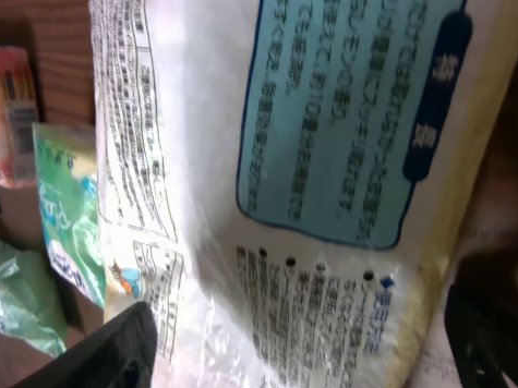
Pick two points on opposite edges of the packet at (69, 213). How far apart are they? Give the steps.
Physical size ≈ 7.1 cm
Edge pixels: (63, 127), (75, 285)
Size in pixels = √((75 - 63)² + (285 - 127)²) = 158 px
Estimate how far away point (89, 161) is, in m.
0.132
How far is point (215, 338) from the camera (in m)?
0.099
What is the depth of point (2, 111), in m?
0.181
